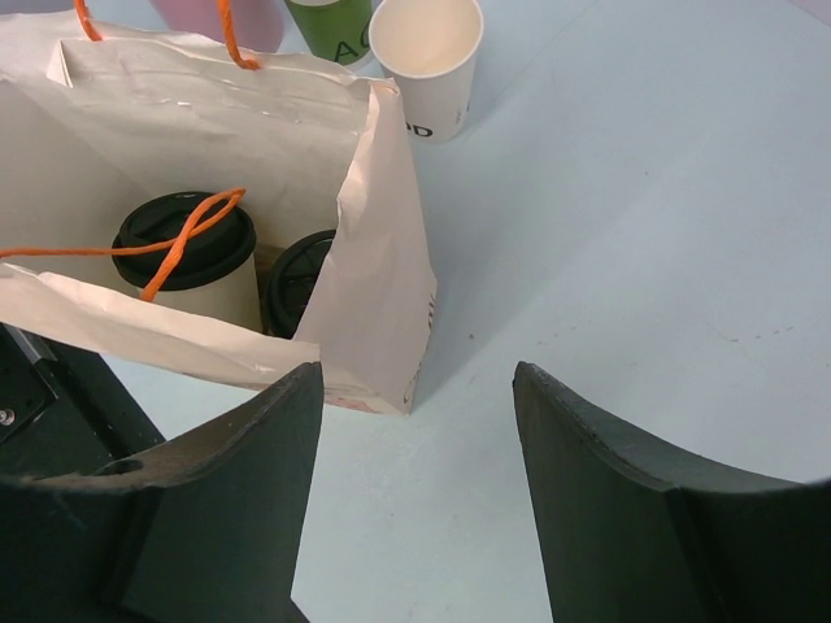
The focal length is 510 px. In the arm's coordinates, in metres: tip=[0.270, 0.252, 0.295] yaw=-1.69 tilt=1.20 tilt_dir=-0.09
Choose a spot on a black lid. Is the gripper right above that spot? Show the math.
Black lid: at (221, 249)
Spot straight below the gripper: (451, 439)
Offset right in the image ≈ -0.137 m
Offset up in the image ≈ 0.107 m
Image right, in the arm's axes = (cos(yaw), sin(yaw)) = (cos(-1.69), sin(-1.69)) = (-0.119, -0.993)
Image up, in the arm's axes = (-sin(yaw), cos(yaw)) = (0.993, -0.119)
Move = offset right × image right + offset up × image up = -0.137 × (-0.119, -0.993) + 0.107 × (0.993, -0.119) = (0.123, 0.123) m
Goal = tip + move = (0.270, 0.252) + (0.123, 0.123) = (0.393, 0.375) m
Length of the move = √(0.123² + 0.123²) = 0.174 m
Lined up (within 0.02 m)? 0.174 ≥ 0.02, so no
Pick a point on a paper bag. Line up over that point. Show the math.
Paper bag: at (131, 117)
Spot straight below the gripper: (451, 439)
Offset right in the image ≈ -0.158 m
Offset up in the image ≈ 0.153 m
Image right, in the arm's axes = (cos(yaw), sin(yaw)) = (cos(-1.69), sin(-1.69)) = (-0.119, -0.993)
Image up, in the arm's axes = (-sin(yaw), cos(yaw)) = (0.993, -0.119)
Move = offset right × image right + offset up × image up = -0.158 × (-0.119, -0.993) + 0.153 × (0.993, -0.119) = (0.171, 0.139) m
Goal = tip + move = (0.270, 0.252) + (0.171, 0.139) = (0.441, 0.391) m
Length of the move = √(0.171² + 0.139²) = 0.220 m
Already lined up (within 0.02 m)? 0.220 ≥ 0.02, so no
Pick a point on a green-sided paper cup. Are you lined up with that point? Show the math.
Green-sided paper cup: at (333, 26)
Spot straight below the gripper: (451, 439)
Offset right in the image ≈ -0.092 m
Offset up in the image ≈ 0.349 m
Image right, in the arm's axes = (cos(yaw), sin(yaw)) = (cos(-1.69), sin(-1.69)) = (-0.119, -0.993)
Image up, in the arm's axes = (-sin(yaw), cos(yaw)) = (0.993, -0.119)
Move = offset right × image right + offset up × image up = -0.092 × (-0.119, -0.993) + 0.349 × (0.993, -0.119) = (0.358, 0.050) m
Goal = tip + move = (0.270, 0.252) + (0.358, 0.050) = (0.628, 0.302) m
Length of the move = √(0.358² + 0.050²) = 0.361 m
Lined up (within 0.02 m)? 0.361 ≥ 0.02, so no
